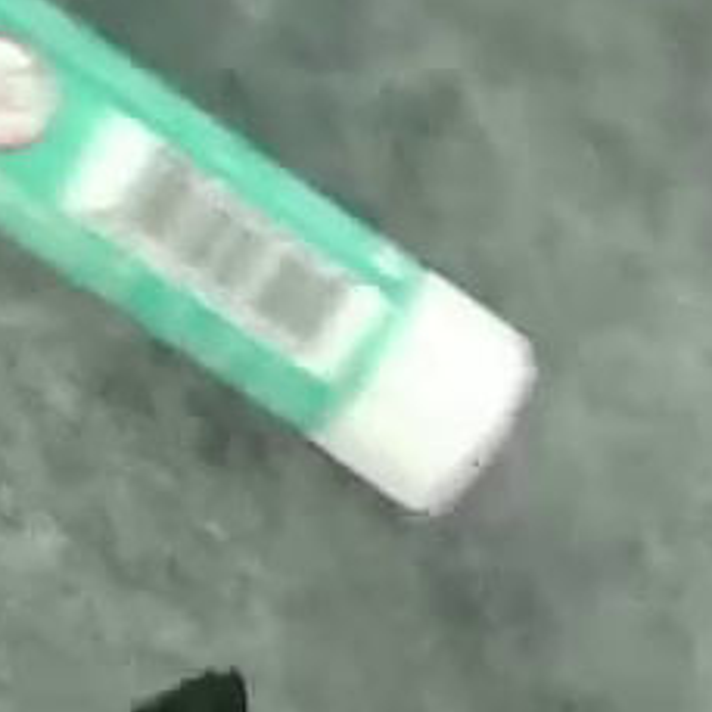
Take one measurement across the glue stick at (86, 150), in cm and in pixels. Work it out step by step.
Actual size ≈ 1.8 cm
Endpoints: (23, 242), (142, 71)
Apparent size = √((142 - 23)² + (242 - 71)²) = 208 px
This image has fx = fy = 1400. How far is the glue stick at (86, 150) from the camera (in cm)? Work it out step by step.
Depth = focal length · actual size / apparent size = 1400 · 1.8 / 208 = 12.1 cm
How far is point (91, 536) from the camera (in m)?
0.149
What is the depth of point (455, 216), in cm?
13.9
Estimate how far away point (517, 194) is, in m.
0.139
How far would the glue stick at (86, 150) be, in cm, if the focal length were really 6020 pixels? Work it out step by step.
Depth = focal length · actual size / apparent size = 6020 · 1.8 / 208 = 52.1 cm
